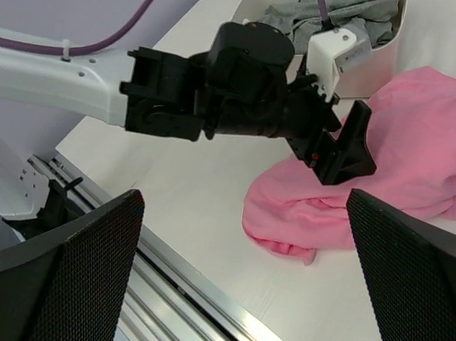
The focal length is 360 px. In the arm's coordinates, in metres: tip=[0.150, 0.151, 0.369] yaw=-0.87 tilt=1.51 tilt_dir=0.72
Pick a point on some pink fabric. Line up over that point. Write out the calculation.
Pink fabric: pixel (439, 166)
Where the gripper would land: (351, 334)
Error right in the picture ≈ 0.135 m
Error up in the picture ≈ 0.146 m
Picture right, in the arm's axes = (cos(yaw), sin(yaw)) = (cos(-0.87), sin(-0.87)) = (0.645, -0.764)
Picture up, in the arm's axes = (-sin(yaw), cos(yaw)) = (0.764, 0.645)
Move = error right · picture right + error up · picture up = 0.135 · (0.645, -0.764) + 0.146 · (0.764, 0.645) = (0.199, -0.009) m
Target = tip + move = (0.150, 0.151) + (0.199, -0.009) = (0.349, 0.142) m
Length of the move = √(0.199² + (-0.009)²) = 0.199 m
Lined up before the move (within 0.02 m)? 0.199 ≥ 0.02, so no
